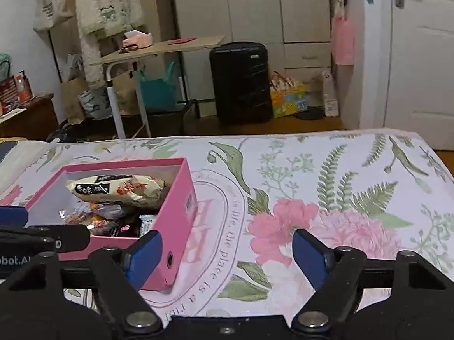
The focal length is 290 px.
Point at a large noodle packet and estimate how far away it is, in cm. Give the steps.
Location: (140, 191)
Edge pixels: (115, 201), (118, 175)
Apparent size = √((118 - 115)² + (201 - 175)²) = 26 px
Real size ≈ 4.1 cm
Distance = focal length · real size / apparent size = 290 · 4.1 / 26 = 45.7 cm
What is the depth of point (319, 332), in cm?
5.3
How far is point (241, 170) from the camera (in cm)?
64.9
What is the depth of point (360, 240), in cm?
42.5
